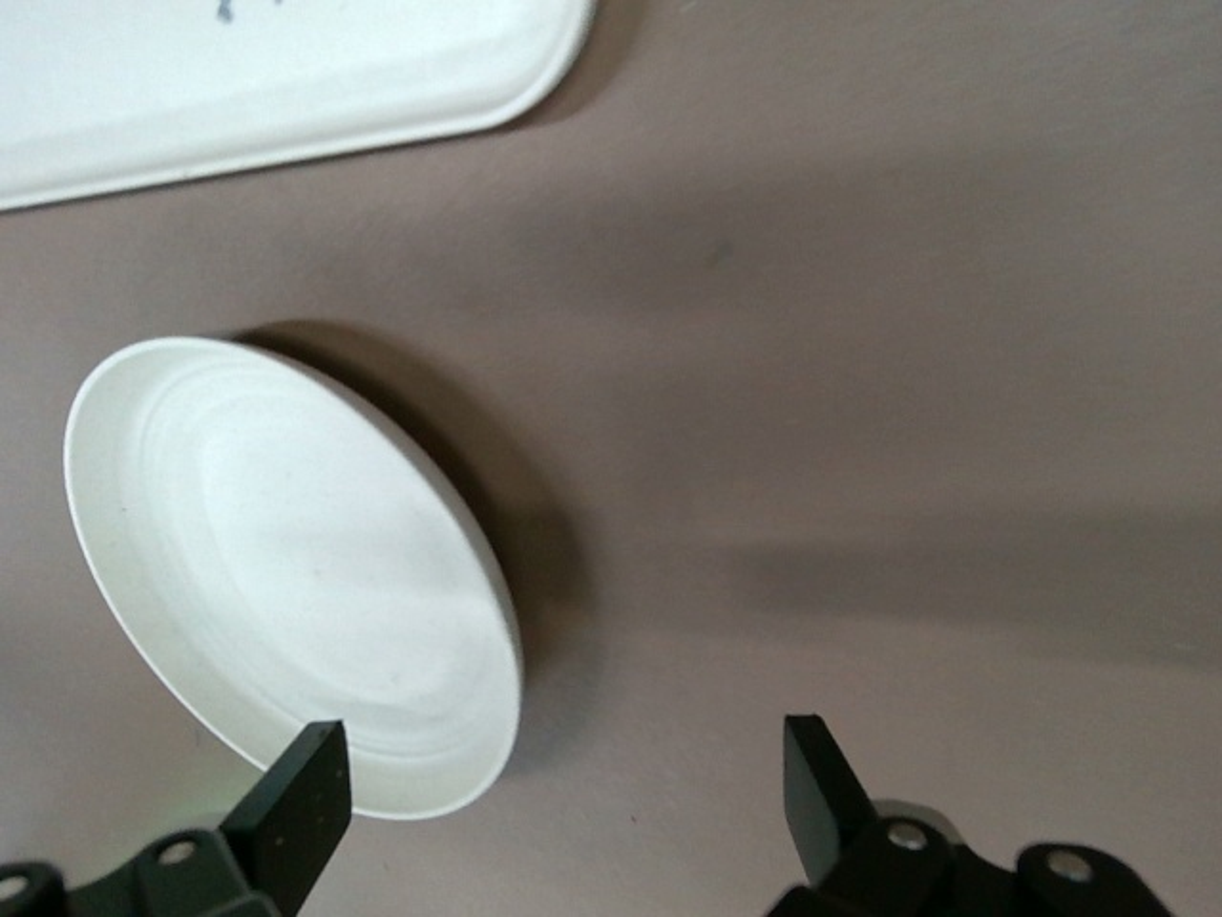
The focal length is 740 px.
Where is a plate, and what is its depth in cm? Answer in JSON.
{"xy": [285, 564], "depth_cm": 28.9}
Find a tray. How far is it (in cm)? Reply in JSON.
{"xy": [249, 79], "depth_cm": 20.3}
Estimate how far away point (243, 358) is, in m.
0.234
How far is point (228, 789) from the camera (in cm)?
39.8
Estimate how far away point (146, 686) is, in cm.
38.3
